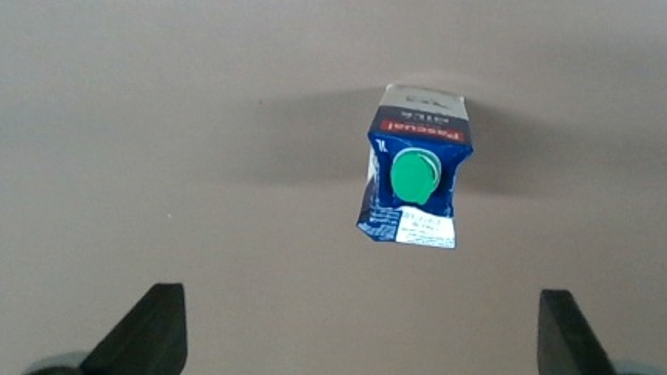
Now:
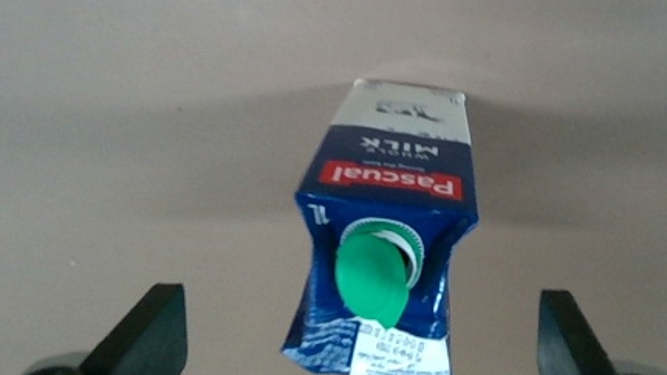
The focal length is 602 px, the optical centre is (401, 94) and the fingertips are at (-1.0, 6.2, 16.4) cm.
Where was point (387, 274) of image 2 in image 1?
[421, 176]
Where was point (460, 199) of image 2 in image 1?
[463, 141]
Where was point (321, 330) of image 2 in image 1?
[380, 213]
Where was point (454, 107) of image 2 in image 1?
[457, 103]
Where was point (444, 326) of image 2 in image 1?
[452, 211]
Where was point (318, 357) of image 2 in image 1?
[377, 230]
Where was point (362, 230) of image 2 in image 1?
[406, 154]
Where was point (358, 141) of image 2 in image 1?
[399, 113]
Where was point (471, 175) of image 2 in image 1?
[469, 134]
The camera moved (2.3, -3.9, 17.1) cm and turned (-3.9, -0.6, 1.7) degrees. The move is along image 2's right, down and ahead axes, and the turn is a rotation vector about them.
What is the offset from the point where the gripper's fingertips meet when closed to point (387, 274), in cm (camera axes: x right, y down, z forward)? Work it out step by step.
Match in image 1: (421, 176)
Lens distortion: small
Corrected for the turn = (421, 176) rotated by (3.9, 0.6, -1.7) degrees = (429, 134)
Shift in y = 134 − 274 = -140 px
Pixels from centre = 134 − 94 = 40 px
Depth = (focal length × move down − pixels from centre × move ahead) ÷ shift = (602 × (-3.9) − 40 × 17.1) ÷ (-140) = (-2347.8 − 684) ÷ (-140) = -3031.8 ÷ (-140) = 21.7 cm
Right of the camera = (x − centre x) × depth ÷ focal length = (387 − 401) × 21.7 ÷ 602 = -0.5 cm
Down from the camera = (y − centre y) × depth ÷ focal length = (274 − 94) × 21.7 ÷ 602 = 6.5 cm
From the fingertips = (right, down, depth) − fingertips = (-0.5, 6.5, 21.7) − (-1.0, 6.2, 16.4) = (0.5, 0.3, 5.3) cm
Between the fingers? no
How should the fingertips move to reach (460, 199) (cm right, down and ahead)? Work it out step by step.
Match in image 1: (463, 141)
Lens distortion: small
Corrected for the turn = (463, 141) rotated by (3.9, 0.6, -1.7) degrees = (470, 98)
Shift in y = 98 − 199 = -101 px
Pixels from centre = 98 − 94 = 4 px
Depth = (focal length × move down − pixels from centre × move ahead) ÷ shift = (602 × (-3.9) − 4 × 17.1) ÷ (-101) = (-2347.8 − 68.4) ÷ (-101) = -2416.2 ÷ (-101) = 23.9 cm
Right of the camera = (x − centre x) × depth ÷ focal length = (460 − 401) × 23.9 ÷ 602 = 2.3 cm
Down from the camera = (y − centre y) × depth ÷ focal length = (199 − 94) × 23.9 ÷ 602 = 4.2 cm
From the fingertips = (right, down, depth) − fingertips = (2.3, 4.2, 23.9) − (-1.0, 6.2, 16.4) = (3.3, -2.0, 7.5) cm
Between the fingers? no
